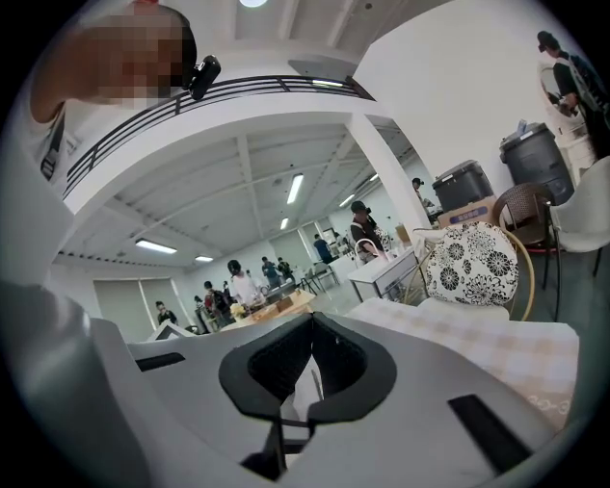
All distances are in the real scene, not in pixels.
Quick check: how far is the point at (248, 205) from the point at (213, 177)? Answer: 133.0 cm.
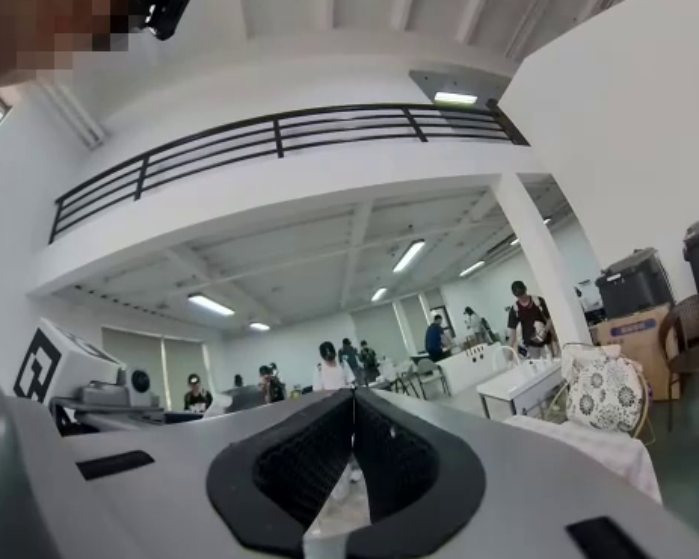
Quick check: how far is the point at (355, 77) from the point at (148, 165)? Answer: 289.8 cm.
